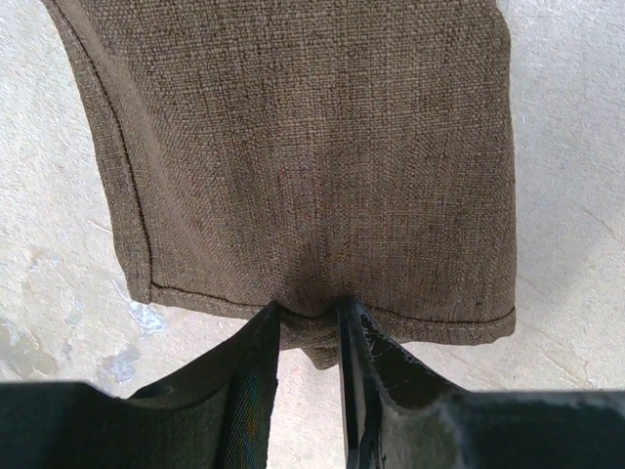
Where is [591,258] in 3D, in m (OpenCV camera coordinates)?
(0.102, 0.009, 0.146)

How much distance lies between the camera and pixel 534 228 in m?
0.143

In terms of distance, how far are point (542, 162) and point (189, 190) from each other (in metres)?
0.110

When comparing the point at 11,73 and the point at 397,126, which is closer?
the point at 397,126

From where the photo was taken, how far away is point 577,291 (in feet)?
0.501

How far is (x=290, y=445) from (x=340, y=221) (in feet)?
0.466

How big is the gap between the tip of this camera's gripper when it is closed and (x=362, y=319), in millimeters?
31

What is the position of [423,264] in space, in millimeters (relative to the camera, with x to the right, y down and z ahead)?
(34, 9, 128)

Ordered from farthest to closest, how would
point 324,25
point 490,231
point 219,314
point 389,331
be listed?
point 219,314, point 389,331, point 490,231, point 324,25

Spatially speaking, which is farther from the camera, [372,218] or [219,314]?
[219,314]

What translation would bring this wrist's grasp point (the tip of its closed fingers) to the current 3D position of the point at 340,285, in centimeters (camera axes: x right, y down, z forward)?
(0.8, -1.0, -1.3)

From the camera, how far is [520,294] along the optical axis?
0.156 m

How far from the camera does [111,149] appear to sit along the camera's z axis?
13.8 cm

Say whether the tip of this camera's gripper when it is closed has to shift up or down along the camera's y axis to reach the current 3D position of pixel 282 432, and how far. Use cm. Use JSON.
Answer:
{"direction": "down", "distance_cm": 7.1}

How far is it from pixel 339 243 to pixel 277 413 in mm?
114

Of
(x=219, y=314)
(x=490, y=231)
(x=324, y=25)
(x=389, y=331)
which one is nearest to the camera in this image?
(x=324, y=25)

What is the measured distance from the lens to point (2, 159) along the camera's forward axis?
151 millimetres

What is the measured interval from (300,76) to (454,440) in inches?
3.41

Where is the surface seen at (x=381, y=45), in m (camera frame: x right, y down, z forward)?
(0.016, -0.043, 0.095)

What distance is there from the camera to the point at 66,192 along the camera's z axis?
154 millimetres

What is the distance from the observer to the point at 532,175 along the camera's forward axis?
134 millimetres

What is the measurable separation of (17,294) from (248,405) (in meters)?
0.143

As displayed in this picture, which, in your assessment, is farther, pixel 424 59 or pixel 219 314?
pixel 219 314

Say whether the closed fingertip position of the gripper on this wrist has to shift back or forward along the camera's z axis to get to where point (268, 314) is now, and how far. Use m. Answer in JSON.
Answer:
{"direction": "back", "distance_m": 0.021}

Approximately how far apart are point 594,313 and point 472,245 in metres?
0.076

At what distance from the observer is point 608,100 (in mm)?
121

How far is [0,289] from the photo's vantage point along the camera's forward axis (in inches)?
7.05
